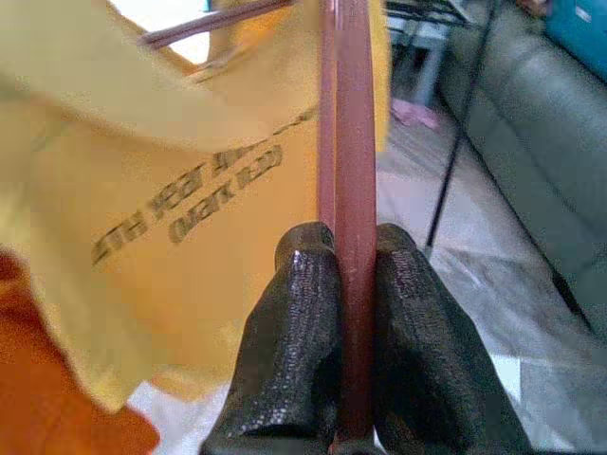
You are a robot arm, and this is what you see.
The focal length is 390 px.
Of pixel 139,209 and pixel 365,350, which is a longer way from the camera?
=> pixel 139,209
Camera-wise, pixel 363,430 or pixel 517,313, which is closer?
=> pixel 363,430
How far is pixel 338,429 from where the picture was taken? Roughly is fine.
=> around 66 mm
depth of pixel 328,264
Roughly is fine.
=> around 71 mm
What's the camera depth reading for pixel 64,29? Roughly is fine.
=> around 151 mm
